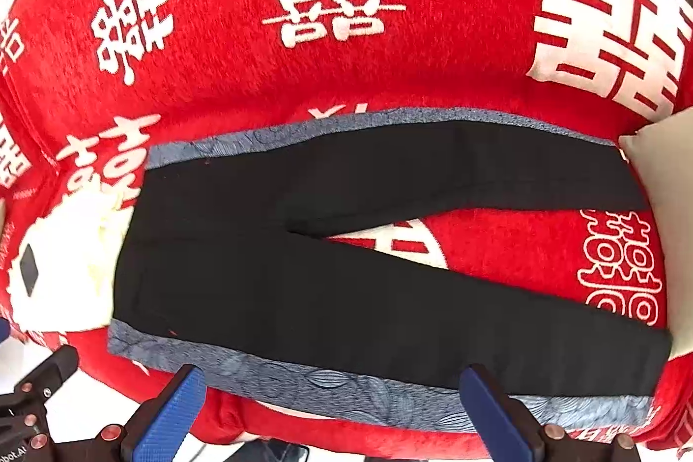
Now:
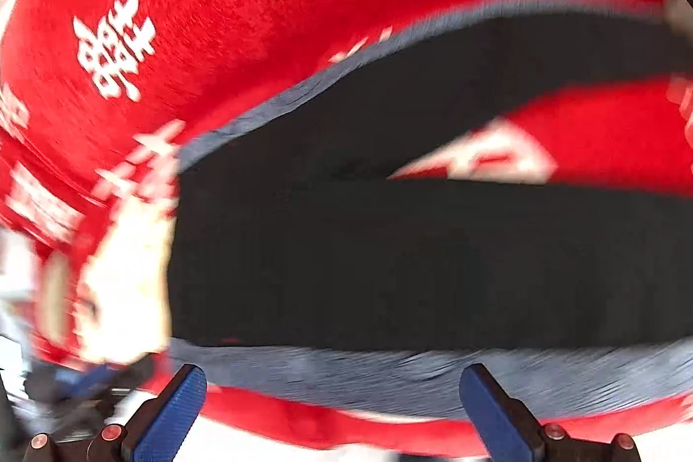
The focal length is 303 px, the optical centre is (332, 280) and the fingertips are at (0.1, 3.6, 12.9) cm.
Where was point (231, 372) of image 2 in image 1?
[168, 359]
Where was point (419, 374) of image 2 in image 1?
[324, 383]
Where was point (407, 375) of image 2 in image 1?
[315, 383]
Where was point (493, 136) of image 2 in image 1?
[410, 230]
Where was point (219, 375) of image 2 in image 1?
[157, 360]
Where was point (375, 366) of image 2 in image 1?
[291, 373]
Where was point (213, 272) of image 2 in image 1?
[167, 273]
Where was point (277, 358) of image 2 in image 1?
[211, 355]
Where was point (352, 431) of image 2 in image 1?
[266, 420]
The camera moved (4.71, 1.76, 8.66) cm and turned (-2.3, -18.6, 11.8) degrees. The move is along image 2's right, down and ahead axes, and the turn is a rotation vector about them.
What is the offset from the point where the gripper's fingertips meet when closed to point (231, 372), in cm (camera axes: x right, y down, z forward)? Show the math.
In image 1: (168, 359)
Lens distortion: too large to triangulate
Depth ≈ 32.0 cm
Right of the camera ≈ -11.5 cm
Down from the camera ≈ 10.5 cm
From the fingertips = (right, down, depth) − fingertips = (-11.5, 10.5, 32.0) − (0.1, 3.6, 12.9) = (-11.6, 6.9, 19.1) cm
Between the fingers? no
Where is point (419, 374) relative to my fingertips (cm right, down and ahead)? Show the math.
In image 1: (324, 383)
Lens distortion: too large to triangulate
Depth ≈ 21.9 cm
Right of the camera ≈ 6.7 cm
Down from the camera ≈ 7.3 cm
From the fingertips = (right, down, depth) − fingertips = (6.7, 7.3, 21.9) − (0.1, 3.6, 12.9) = (6.6, 3.7, 9.0) cm
Between the fingers? no
